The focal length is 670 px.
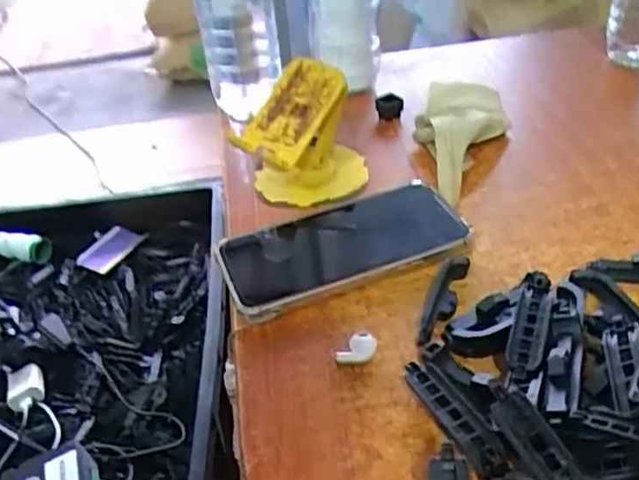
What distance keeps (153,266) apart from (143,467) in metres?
0.355

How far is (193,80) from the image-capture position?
6.816ft

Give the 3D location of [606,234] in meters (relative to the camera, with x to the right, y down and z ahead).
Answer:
(0.200, -0.004, 0.466)

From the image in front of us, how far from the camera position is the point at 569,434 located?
32.4cm

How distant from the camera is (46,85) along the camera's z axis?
2.309m

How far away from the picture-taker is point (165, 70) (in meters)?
2.184

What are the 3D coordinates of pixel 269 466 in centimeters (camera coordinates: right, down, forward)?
(-2.6, 11.7, 34.7)

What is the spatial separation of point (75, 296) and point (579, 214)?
747mm

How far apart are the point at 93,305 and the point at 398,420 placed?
712mm

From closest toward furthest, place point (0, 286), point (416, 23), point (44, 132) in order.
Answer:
point (0, 286) → point (416, 23) → point (44, 132)

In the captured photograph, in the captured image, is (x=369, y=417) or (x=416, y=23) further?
(x=416, y=23)

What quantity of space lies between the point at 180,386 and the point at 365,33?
18.03 inches

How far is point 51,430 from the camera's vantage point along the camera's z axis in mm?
796

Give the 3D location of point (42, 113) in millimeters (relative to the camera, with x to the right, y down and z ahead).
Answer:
(-861, -392, 2069)

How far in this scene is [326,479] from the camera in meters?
0.333

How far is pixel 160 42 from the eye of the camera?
2.168 metres

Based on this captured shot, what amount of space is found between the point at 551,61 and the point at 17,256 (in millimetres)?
812

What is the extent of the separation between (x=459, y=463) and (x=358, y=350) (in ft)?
0.350

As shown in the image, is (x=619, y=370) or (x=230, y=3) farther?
(x=230, y=3)

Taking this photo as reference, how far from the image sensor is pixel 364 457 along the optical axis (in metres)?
0.344

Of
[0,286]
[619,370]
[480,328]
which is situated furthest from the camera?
[0,286]

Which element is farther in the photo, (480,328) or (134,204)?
(134,204)

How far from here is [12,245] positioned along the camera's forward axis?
40.96 inches
